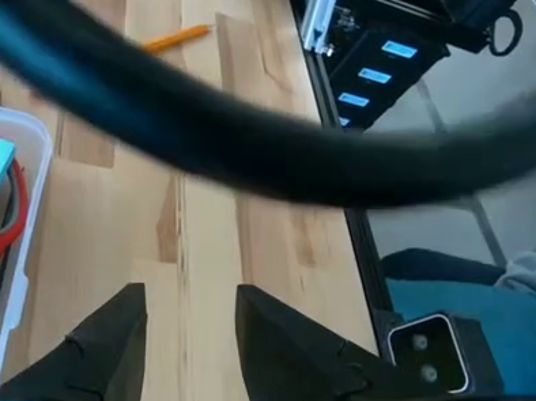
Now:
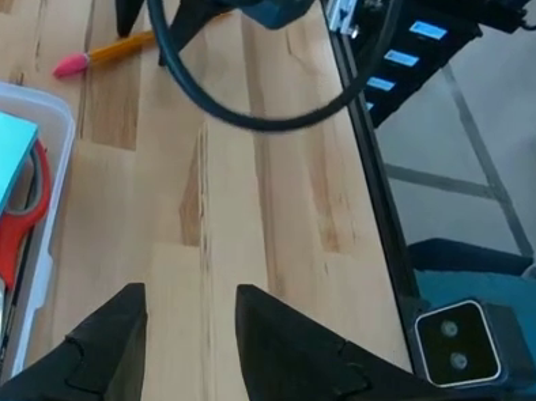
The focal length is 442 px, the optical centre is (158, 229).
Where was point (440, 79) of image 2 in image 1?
[413, 94]
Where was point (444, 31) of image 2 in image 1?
[414, 51]
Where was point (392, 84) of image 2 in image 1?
[366, 101]
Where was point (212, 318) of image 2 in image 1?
[190, 335]
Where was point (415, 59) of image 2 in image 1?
[388, 76]
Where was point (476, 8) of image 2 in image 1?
[443, 29]
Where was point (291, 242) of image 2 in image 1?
[267, 258]
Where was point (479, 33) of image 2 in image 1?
[447, 53]
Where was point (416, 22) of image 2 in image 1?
[388, 42]
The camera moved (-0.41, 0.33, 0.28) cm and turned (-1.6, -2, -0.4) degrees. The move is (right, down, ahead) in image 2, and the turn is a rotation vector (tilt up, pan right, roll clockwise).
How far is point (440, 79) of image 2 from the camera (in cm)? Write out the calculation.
In image 1: (413, 94)
Lens distortion: small
Without the rotation = (413, 94) rotated by (1.6, 2, 0.4) degrees = (437, 79)
Parallax in x = 437 - 440 = -3 px, too small to triangulate
Estimated depth ≈ 206.6 cm
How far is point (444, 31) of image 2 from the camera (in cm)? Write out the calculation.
In image 1: (414, 51)
Lens distortion: small
Without the rotation = (414, 51) rotated by (1.6, 2, 0.4) degrees = (440, 34)
Parallax in x = 440 - 444 = -4 px, too small to triangulate
Estimated depth ≈ 51.6 cm
